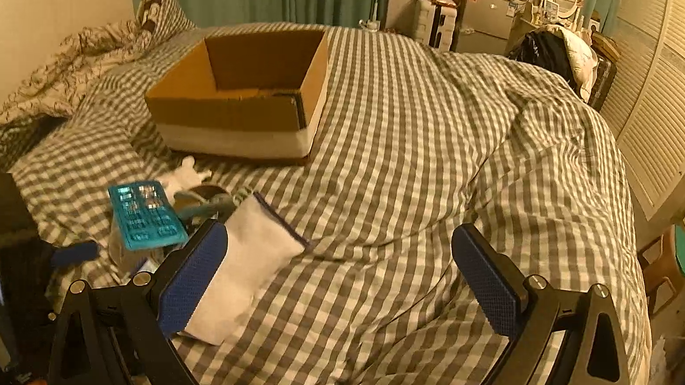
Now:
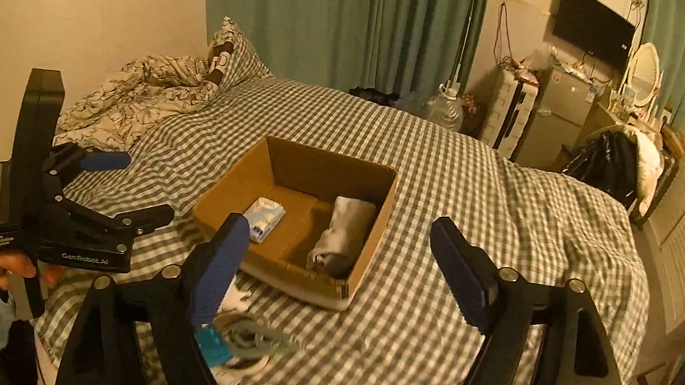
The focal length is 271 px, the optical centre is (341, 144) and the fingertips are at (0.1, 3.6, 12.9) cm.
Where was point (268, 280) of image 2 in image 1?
[224, 147]
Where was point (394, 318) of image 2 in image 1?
[360, 158]
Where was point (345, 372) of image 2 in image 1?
[327, 217]
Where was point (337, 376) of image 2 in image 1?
[320, 222]
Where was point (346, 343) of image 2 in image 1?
[319, 190]
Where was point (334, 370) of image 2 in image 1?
[315, 216]
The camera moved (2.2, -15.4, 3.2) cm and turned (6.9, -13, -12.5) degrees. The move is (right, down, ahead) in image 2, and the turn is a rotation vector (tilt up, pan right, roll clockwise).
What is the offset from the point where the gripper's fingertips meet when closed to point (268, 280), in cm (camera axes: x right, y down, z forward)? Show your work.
In image 1: (224, 147)
Lens distortion: too large to triangulate
Depth by eye ≈ 30.2 cm
Right of the camera ≈ -9.2 cm
Down from the camera ≈ 17.2 cm
Offset = (right, down, depth) - fingertips = (-9.2, 17.2, 30.2) - (0.1, 3.6, 12.9) = (-9.3, 13.6, 17.3) cm
Between the fingers? no
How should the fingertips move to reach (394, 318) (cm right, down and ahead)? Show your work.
In image 1: (360, 158)
Lens distortion: too large to triangulate
Depth by eye ≈ 29.0 cm
Right of the camera ≈ 6.8 cm
Down from the camera ≈ 22.3 cm
Offset = (right, down, depth) - fingertips = (6.8, 22.3, 29.0) - (0.1, 3.6, 12.9) = (6.7, 18.7, 16.1) cm
Between the fingers? no
